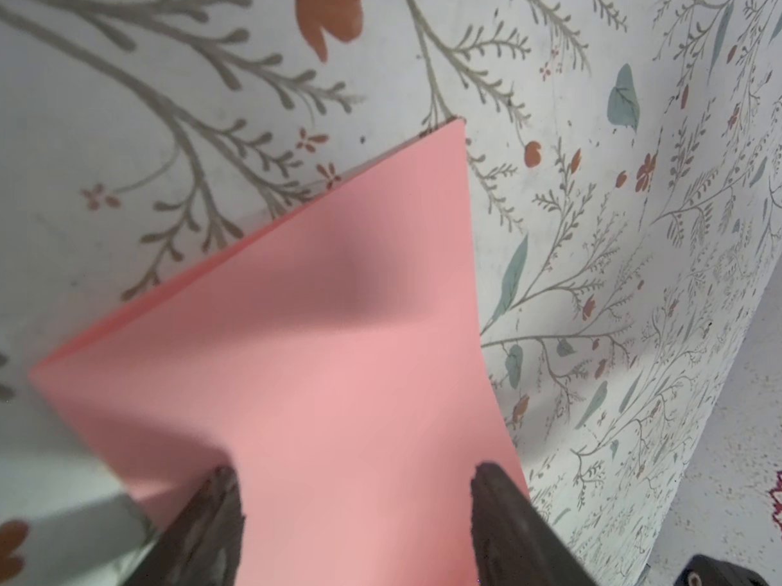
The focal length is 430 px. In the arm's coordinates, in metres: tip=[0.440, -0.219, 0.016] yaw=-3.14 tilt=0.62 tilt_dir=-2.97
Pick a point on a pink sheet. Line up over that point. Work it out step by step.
Pink sheet: pixel (314, 362)
Spot straight below the gripper: (314, 437)
Offset right in the image ≈ 0.001 m
Offset up in the image ≈ 0.021 m
Image right, in the arm's axes = (cos(yaw), sin(yaw)) = (cos(-3.14), sin(-3.14)) = (-1.000, -0.002)
Image up, in the arm's axes = (-sin(yaw), cos(yaw)) = (0.002, -1.000)
Move = offset right × image right + offset up × image up = 0.001 × (-1.000, -0.002) + 0.021 × (0.002, -1.000) = (-0.001, -0.021) m
Goal = tip + move = (0.440, -0.219) + (-0.001, -0.021) = (0.439, -0.240) m
Length of the move = √((-0.001)² + (-0.021)²) = 0.021 m
Lined up to begin with (within 0.02 m)? 0.021 ≥ 0.02, so no
